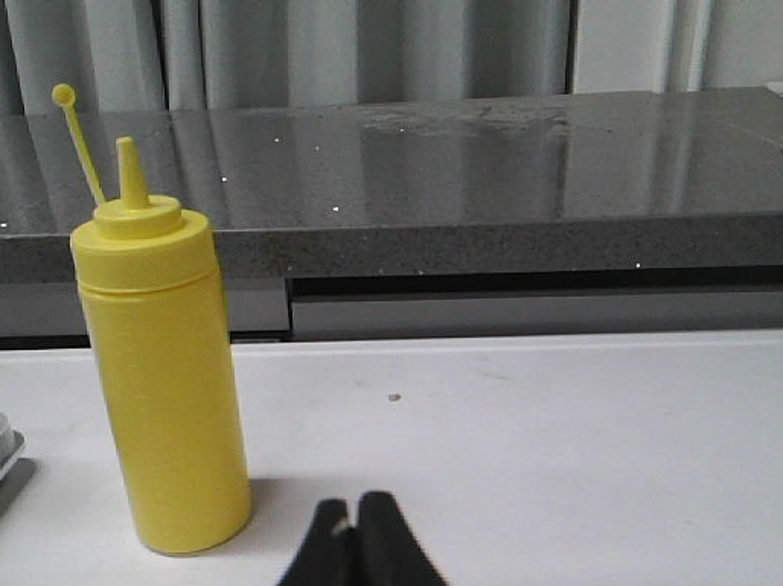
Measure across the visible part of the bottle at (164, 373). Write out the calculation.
Physical size ≈ 20.2 cm
Opposite edges: (126, 137), (193, 551)
Size in the image = sqrt((193 - 126)^2 + (551 - 137)^2) = 419 px
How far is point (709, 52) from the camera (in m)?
1.077
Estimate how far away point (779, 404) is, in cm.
48.5
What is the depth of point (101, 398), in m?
0.537
